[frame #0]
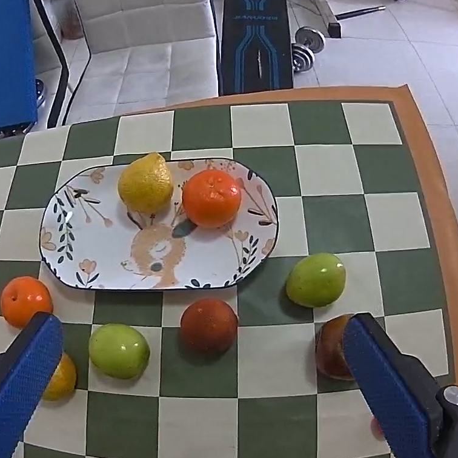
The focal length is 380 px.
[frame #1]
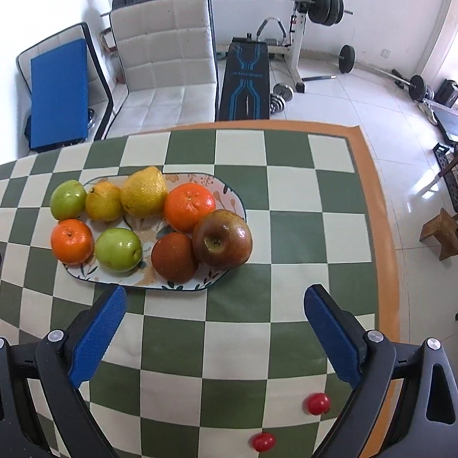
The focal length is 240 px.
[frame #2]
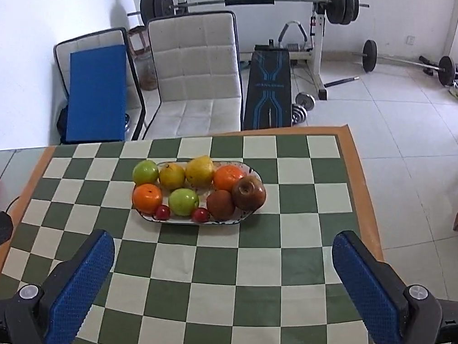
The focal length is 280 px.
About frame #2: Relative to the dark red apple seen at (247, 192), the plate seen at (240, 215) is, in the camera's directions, 1.0 centimeters to the left, 4.8 centimeters down and 3.7 centimeters forward.
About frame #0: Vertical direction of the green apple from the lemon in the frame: down
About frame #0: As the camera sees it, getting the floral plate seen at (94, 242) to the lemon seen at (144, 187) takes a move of 6.6 centimeters to the right, 6.1 centimeters up and 3.7 centimeters back.
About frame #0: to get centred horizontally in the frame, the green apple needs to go right.
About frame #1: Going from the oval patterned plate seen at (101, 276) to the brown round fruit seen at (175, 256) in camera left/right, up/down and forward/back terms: 10.2 centimeters to the right, 3.4 centimeters up and 2.9 centimeters back.
